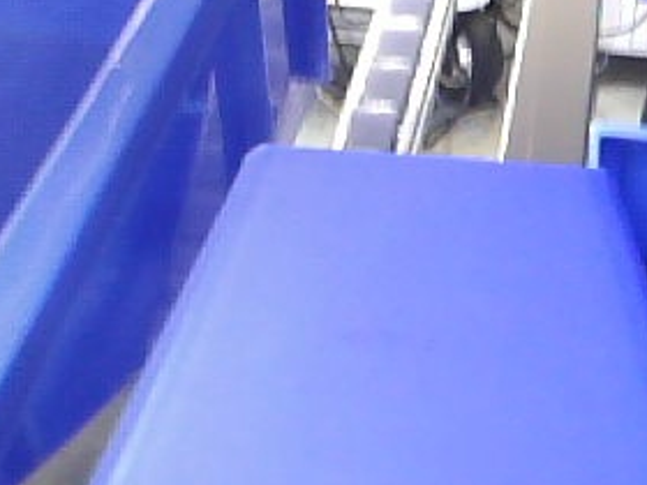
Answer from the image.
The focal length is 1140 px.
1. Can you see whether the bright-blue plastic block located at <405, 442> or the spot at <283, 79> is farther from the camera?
spot at <283, 79>
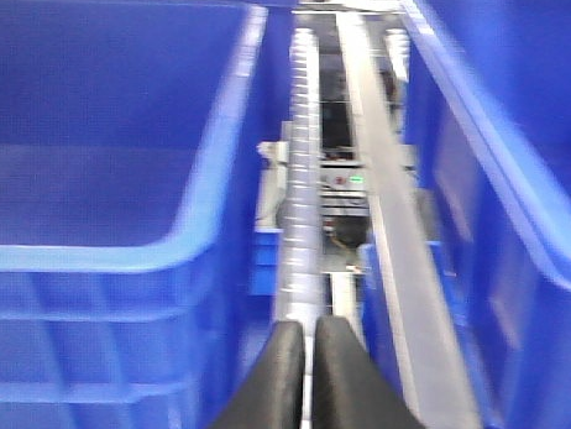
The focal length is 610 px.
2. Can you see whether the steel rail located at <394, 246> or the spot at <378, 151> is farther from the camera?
spot at <378, 151>
